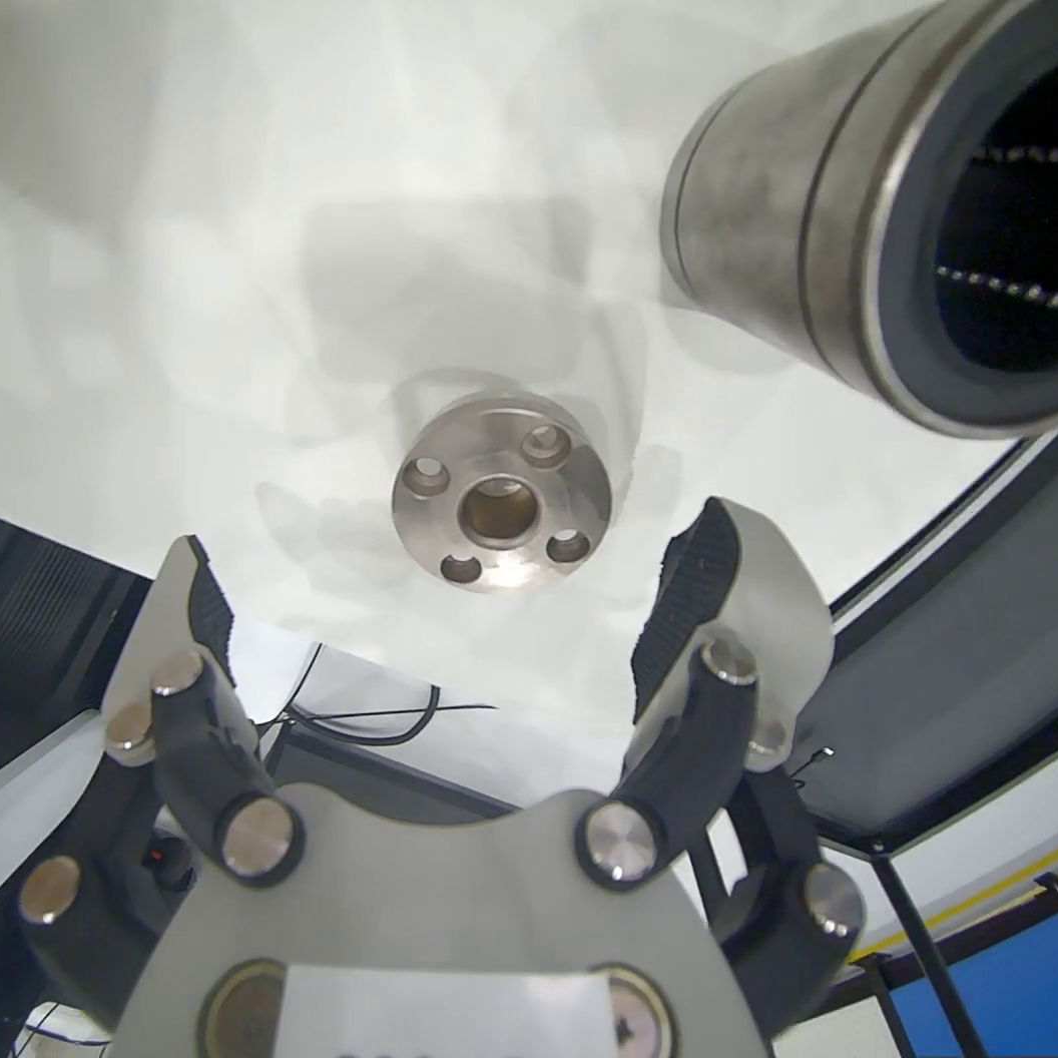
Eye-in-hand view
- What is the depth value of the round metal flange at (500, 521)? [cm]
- 12 centimetres
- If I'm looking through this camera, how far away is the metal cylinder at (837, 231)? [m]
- 0.05 metres
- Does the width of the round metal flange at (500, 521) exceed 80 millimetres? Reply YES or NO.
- NO
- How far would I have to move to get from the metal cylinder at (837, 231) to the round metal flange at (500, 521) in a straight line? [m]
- 0.08 metres
